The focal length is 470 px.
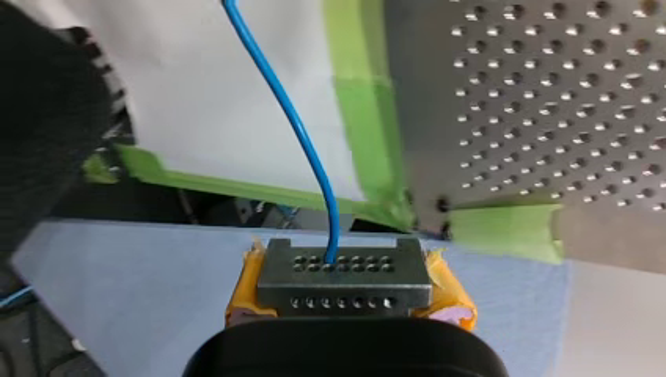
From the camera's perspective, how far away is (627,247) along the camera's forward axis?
33.9cm

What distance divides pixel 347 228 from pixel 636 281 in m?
0.24

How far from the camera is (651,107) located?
262mm

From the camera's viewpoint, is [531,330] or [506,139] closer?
[506,139]

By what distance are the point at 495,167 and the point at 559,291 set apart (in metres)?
0.15

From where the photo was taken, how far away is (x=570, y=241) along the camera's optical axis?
35.5cm

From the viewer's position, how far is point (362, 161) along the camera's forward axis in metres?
0.38

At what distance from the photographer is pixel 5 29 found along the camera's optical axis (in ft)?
1.40

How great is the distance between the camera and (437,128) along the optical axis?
0.33 metres

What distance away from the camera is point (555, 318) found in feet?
1.42

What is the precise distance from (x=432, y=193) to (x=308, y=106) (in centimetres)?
12.0

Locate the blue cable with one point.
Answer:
[303,134]

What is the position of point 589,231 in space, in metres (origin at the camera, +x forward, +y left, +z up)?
(0.343, -0.184, -0.022)

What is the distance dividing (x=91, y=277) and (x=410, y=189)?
16.27 inches

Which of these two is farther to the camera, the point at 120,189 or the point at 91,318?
the point at 120,189

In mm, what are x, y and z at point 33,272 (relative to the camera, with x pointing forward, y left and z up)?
(607, 385, -91)

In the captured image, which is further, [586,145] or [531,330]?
[531,330]

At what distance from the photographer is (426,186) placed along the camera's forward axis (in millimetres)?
373
